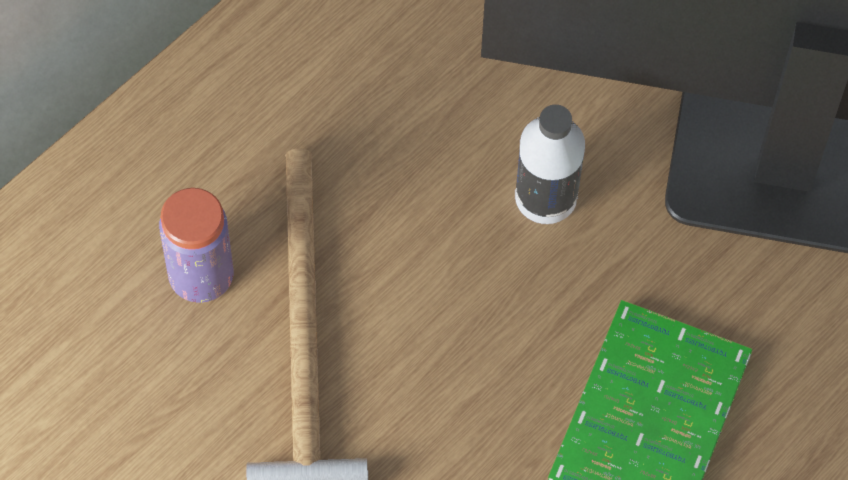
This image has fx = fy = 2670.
Q: Along the viewing direction, how far away is the hammer at (304,342)?
A: 2.49 metres
Q: Length of the straight line joining the bottle at (550,166) and the hammer at (304,342)?
A: 0.28 metres
Q: For this image, determine the depth of the bottle at (550,166).
A: 2.47 metres
Q: If I drew a straight line from pixel (675,184) to the jar at (196,245), how long would it be?
A: 0.48 metres
Q: Let me know the depth of the jar at (196,245).
A: 2.42 metres
Q: Please report the distance between the lens and pixel (675,184).
A: 2.58 metres
